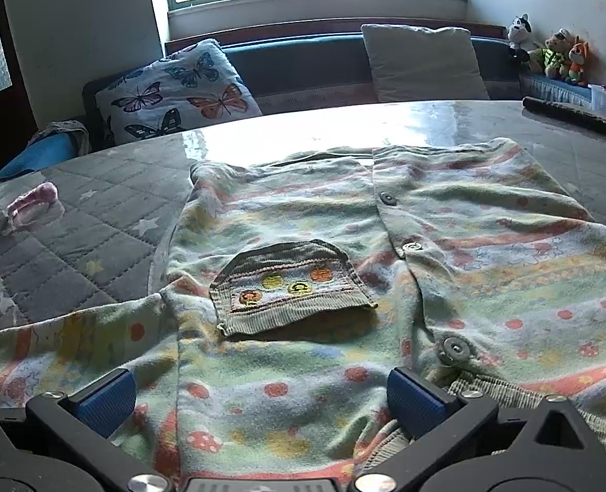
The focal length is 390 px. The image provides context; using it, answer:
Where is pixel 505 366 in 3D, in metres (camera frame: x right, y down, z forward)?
(0.090, 0.050, 0.149)

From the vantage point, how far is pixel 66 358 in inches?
6.92

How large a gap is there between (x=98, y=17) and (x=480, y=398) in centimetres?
210.2

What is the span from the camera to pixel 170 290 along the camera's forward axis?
20.1cm

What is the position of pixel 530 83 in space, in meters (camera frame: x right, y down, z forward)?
(1.235, -0.891, 1.711)

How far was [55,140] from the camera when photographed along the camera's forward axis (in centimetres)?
129.2

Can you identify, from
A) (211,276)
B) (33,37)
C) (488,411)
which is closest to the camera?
(488,411)

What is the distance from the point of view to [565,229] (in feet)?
0.778

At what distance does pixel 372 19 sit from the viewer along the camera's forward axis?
6.750 feet

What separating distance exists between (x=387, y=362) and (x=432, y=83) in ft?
5.949

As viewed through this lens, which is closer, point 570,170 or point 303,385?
point 303,385

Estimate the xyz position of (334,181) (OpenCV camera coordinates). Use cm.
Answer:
(2.8, -5.6, 33.5)

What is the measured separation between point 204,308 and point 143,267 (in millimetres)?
81

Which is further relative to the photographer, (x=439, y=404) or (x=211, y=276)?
(x=211, y=276)

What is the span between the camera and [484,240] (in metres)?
0.244

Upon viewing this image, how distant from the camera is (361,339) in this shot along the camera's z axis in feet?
0.595

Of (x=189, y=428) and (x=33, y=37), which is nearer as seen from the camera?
(x=189, y=428)

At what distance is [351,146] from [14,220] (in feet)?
1.276

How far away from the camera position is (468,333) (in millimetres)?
167

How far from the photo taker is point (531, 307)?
0.184 m

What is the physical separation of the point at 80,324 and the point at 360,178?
0.814ft

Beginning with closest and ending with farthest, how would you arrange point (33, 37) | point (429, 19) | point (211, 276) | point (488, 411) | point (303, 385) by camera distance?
1. point (488, 411)
2. point (303, 385)
3. point (211, 276)
4. point (33, 37)
5. point (429, 19)

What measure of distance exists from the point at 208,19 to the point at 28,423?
8.345 ft
